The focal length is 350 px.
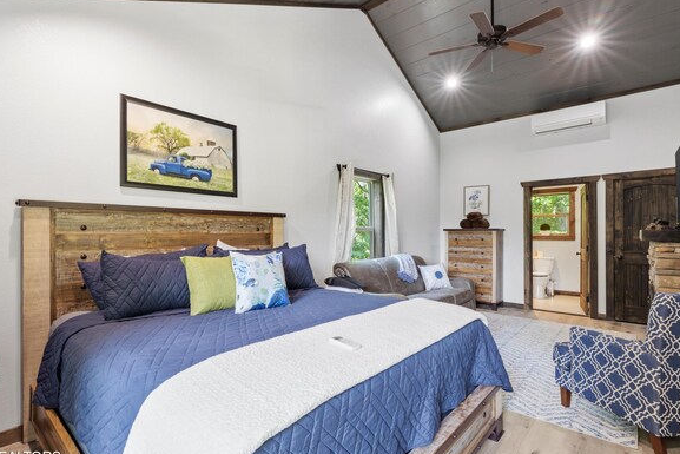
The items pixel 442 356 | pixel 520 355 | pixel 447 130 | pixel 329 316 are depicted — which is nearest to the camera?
pixel 442 356

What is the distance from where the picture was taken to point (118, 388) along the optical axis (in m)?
1.15

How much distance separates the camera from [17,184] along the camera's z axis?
199 cm

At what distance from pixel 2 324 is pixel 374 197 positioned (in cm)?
392

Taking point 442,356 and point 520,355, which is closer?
point 442,356

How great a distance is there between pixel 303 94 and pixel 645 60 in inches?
161

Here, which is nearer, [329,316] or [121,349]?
[121,349]

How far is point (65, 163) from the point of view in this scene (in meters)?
2.16

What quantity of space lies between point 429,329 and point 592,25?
417 centimetres

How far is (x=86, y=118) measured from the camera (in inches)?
88.4

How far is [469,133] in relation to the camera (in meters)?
6.02

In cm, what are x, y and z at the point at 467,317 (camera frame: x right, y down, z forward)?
(74, 53, 204)

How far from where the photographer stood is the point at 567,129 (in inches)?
199

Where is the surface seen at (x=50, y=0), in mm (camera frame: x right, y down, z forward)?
(-1805, -1408, 2126)

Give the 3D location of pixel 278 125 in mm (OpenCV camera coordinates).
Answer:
(-614, -1011, 3453)

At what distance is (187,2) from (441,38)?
313cm

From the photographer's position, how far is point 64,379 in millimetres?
1545

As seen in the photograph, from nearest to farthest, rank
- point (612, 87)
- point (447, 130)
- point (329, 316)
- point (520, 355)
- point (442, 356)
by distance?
point (442, 356), point (329, 316), point (520, 355), point (612, 87), point (447, 130)

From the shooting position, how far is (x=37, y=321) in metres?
2.02

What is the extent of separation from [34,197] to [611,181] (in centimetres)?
612

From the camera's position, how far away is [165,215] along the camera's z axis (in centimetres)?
258

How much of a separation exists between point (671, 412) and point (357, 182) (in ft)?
11.5

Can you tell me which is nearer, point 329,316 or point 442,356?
point 442,356
